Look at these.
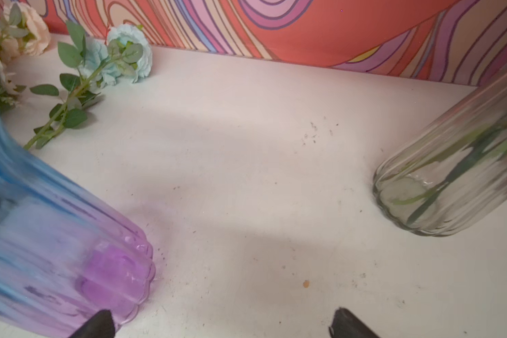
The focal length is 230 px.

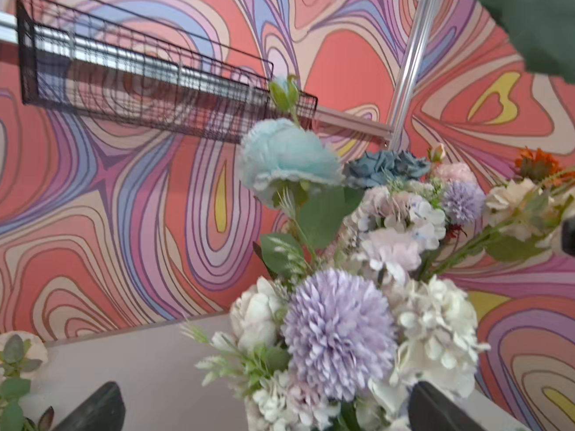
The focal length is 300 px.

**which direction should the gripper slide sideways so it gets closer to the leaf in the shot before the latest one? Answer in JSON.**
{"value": "left"}

